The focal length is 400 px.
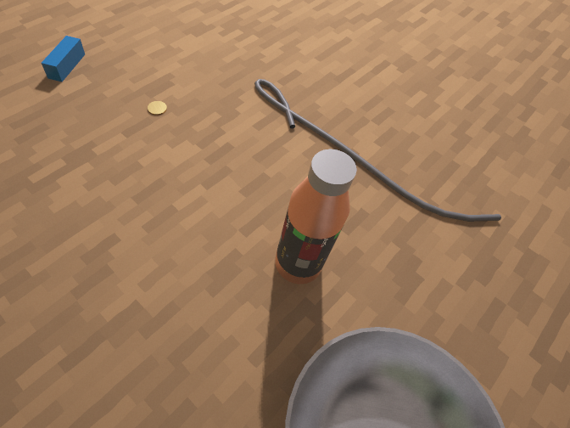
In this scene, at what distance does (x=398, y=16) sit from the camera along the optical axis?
25.50 inches

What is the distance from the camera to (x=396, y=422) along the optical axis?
0.321m

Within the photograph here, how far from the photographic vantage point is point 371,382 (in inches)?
13.04

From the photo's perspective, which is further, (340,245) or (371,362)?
(340,245)

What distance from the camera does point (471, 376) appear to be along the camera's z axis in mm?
306

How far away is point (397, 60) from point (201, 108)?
291 millimetres

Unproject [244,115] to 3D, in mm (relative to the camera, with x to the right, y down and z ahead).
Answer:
(-49, -120, 487)

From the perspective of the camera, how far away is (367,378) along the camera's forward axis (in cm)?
33.1

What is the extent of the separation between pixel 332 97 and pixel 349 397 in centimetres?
35.5

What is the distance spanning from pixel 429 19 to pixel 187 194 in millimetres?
495

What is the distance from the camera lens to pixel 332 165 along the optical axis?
0.271 m

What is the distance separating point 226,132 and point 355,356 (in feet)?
0.917

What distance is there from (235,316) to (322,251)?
97 millimetres

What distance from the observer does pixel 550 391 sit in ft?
1.169

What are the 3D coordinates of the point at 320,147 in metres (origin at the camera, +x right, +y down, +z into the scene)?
(0.040, -0.077, 0.474)

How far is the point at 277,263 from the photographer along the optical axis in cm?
37.4

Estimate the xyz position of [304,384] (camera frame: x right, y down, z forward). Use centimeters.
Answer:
(1.4, 12.3, 29.6)

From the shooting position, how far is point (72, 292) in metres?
0.341

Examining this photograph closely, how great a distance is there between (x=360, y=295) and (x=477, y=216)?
162 millimetres
